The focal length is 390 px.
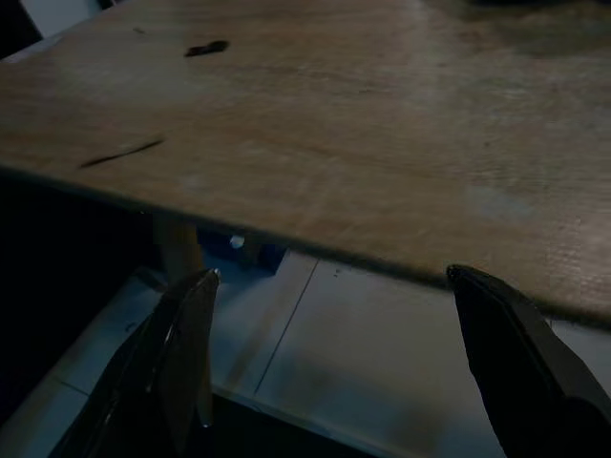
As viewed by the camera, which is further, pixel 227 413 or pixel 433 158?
pixel 227 413

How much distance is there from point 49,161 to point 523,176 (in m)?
0.27

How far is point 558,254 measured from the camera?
16.6 centimetres

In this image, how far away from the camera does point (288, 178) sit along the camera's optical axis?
224 millimetres

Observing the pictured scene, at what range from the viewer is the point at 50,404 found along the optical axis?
0.84 metres

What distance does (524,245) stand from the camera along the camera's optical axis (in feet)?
0.56

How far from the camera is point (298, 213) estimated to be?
20.3cm

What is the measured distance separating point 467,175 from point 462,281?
12.0cm

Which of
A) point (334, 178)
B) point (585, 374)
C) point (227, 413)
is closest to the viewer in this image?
point (585, 374)

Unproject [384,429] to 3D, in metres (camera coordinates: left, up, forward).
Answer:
(-0.152, -0.401, 0.773)

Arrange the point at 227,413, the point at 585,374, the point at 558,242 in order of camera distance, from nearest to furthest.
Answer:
the point at 585,374 < the point at 558,242 < the point at 227,413

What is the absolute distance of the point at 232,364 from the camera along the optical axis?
0.86m

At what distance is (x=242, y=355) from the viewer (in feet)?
2.86

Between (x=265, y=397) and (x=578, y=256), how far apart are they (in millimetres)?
776

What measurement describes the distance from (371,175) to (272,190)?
0.06m

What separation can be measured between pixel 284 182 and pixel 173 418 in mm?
160

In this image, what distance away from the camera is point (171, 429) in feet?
0.24

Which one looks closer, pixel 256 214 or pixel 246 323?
pixel 256 214

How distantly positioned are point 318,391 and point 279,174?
2.314 ft

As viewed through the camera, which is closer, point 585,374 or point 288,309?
point 585,374

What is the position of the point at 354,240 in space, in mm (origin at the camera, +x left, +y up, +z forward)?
(-22, -7, 184)

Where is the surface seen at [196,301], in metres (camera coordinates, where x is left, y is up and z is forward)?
(0.026, -0.018, 0.094)

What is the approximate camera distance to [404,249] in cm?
17.6
